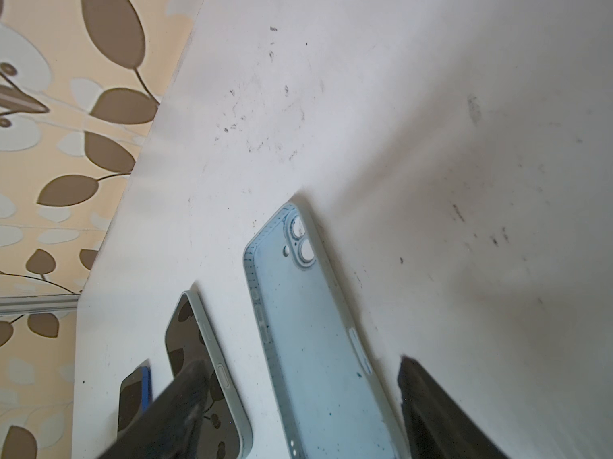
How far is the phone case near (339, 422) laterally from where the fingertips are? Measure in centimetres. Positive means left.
-2.2
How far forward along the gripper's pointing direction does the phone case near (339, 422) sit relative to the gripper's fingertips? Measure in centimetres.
2.7
